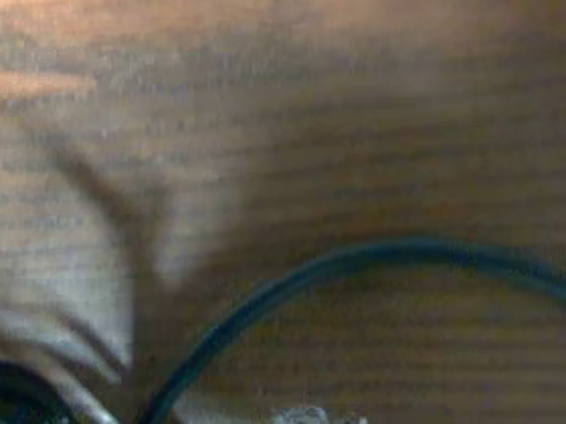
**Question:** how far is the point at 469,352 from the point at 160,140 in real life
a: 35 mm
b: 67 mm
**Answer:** b

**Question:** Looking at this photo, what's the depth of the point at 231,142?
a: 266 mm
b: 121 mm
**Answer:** b

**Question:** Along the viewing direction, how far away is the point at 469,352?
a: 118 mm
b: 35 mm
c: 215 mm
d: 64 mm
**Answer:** a

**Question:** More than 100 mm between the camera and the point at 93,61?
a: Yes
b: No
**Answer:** a

